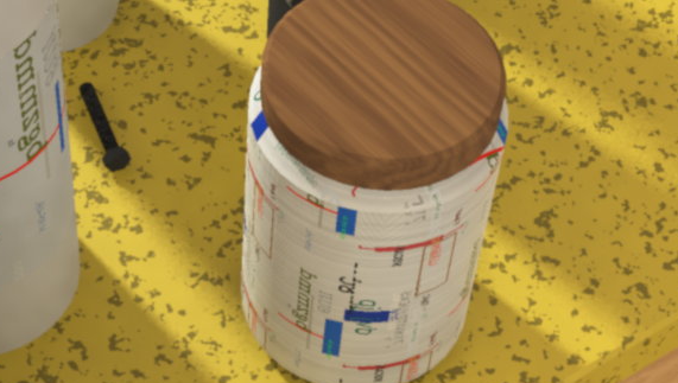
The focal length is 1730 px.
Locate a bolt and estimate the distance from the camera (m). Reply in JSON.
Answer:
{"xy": [103, 129], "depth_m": 0.669}

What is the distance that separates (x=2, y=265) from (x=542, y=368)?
196mm

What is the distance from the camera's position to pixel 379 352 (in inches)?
23.13

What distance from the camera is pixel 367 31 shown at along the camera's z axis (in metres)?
0.541

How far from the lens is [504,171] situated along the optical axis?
0.679 meters

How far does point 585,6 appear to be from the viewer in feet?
2.416

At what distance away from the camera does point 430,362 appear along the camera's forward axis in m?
0.609

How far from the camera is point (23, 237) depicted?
22.39 inches

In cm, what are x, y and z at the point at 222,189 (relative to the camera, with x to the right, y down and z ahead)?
(-4.5, -0.1, 66.4)

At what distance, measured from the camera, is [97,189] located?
0.660 metres

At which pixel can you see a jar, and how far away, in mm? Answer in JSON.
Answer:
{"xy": [369, 183], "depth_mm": 517}

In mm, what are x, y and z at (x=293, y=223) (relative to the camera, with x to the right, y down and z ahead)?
(-14, 10, 543)

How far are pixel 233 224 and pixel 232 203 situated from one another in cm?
1.0

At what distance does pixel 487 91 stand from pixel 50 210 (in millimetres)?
153

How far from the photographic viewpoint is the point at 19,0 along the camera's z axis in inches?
19.30
